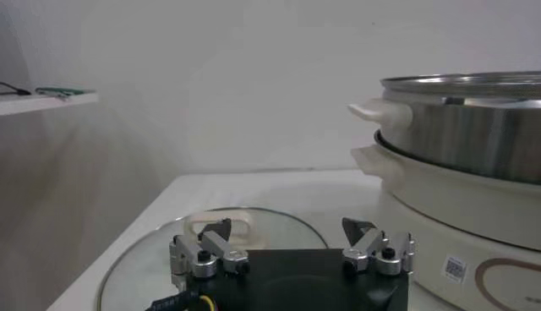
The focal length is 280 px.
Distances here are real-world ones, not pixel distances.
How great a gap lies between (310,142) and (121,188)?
0.50m

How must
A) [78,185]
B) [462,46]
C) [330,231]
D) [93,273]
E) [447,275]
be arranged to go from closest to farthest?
[447,275]
[93,273]
[330,231]
[462,46]
[78,185]

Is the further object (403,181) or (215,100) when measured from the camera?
(215,100)

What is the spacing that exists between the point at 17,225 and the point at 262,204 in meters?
0.74

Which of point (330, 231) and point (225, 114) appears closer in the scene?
point (330, 231)

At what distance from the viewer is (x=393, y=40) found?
0.58 metres

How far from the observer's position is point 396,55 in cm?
59.4

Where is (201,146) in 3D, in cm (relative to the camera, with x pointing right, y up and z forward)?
(-17.4, 2.8, 67.7)

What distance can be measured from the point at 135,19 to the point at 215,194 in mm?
414

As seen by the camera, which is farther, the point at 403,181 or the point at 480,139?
the point at 403,181

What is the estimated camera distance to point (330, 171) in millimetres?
663

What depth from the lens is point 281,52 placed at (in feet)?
1.98

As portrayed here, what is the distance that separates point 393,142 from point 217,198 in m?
0.36

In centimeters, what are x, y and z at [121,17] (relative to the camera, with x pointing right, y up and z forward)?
(-32.8, 30.4, 59.3)

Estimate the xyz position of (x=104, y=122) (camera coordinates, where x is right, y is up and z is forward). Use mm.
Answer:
(-410, 85, 669)

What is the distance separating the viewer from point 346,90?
62.1 cm

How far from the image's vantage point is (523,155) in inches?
7.80

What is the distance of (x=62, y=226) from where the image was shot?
0.76m

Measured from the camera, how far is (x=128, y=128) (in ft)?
2.20

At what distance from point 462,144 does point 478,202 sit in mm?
49

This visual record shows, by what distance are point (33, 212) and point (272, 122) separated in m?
0.70

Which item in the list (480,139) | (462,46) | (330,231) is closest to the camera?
(480,139)

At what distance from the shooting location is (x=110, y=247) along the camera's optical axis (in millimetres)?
409
